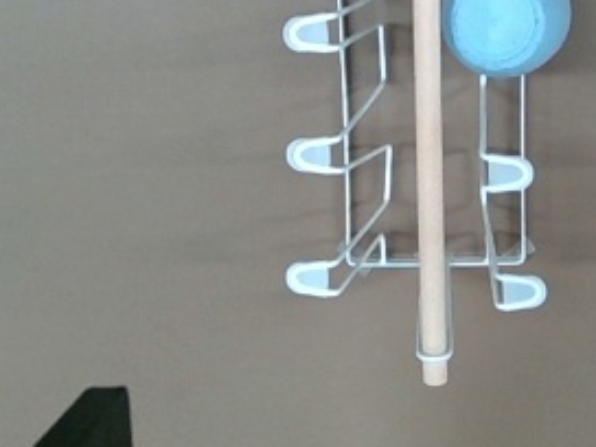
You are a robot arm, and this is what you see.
**Question:** depth from camera for point (441, 367)
(Unit: millimeters) Roughly is fine. Leave out the unit.
**Answer:** 476

**Question:** What depth would a depth sensor at the camera report for point (47, 231) in millimeters? Roughly is fine. Leave out the unit.
**Answer:** 691

**Question:** Say how much deeper point (90, 303) sits than point (459, 108). (Unit: millimeters) Roughly is fine. Leave out the unit.
**Answer:** 98

**Question:** Guess how far point (255, 321) is from the lens. (Unit: millimeters) Roughly is fine. Leave out the unit.
**Answer:** 685

**Question:** Please report the distance between the lens and point (325, 77). (Unit: millimeters) Roughly is fine. Leave out the unit.
**Answer:** 615

